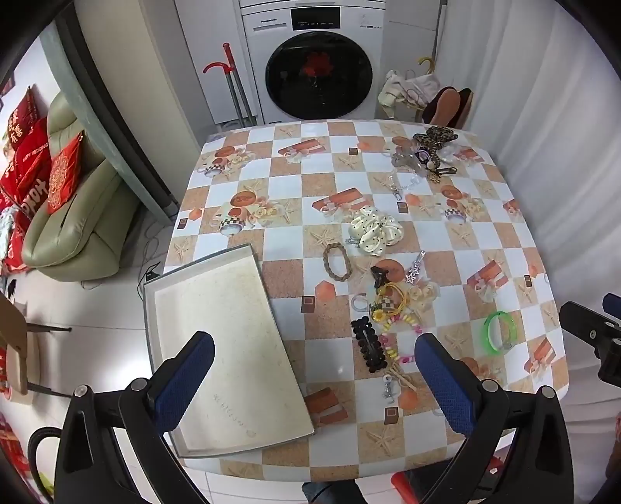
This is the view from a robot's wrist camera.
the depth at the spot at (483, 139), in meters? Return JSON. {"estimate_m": 0.653}
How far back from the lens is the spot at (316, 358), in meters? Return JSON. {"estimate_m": 0.319}
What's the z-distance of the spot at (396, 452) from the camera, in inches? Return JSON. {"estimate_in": 9.6}
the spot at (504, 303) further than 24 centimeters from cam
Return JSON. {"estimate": true}
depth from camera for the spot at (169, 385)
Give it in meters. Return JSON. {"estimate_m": 0.064}
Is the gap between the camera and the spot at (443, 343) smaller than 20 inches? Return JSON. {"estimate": true}
